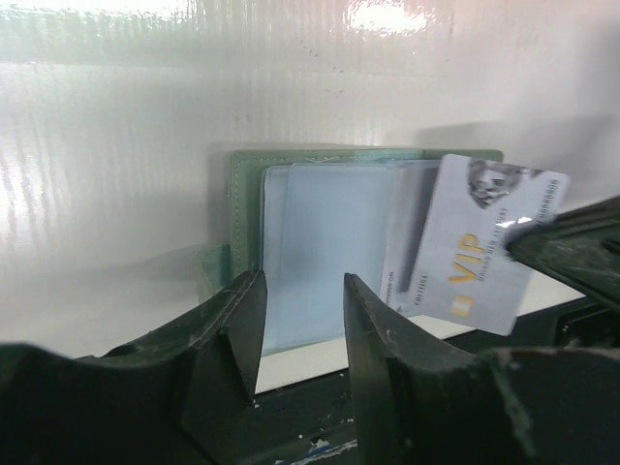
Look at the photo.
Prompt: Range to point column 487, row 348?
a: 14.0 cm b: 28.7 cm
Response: b

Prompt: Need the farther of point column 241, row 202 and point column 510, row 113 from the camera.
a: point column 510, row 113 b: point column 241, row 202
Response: a

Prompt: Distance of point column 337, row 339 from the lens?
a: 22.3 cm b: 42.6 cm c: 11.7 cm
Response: a

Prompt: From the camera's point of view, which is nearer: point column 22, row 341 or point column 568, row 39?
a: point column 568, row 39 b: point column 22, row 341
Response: b

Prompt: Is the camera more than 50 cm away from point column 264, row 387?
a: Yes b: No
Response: b

